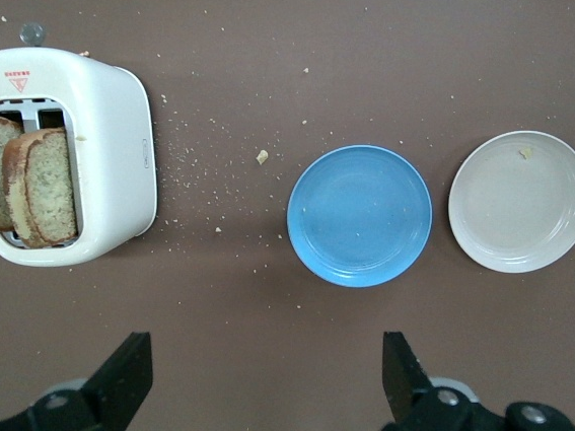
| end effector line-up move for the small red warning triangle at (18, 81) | 26 cm left and 15 cm up |
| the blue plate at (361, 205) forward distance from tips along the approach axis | 39 cm |
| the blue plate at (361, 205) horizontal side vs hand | right |
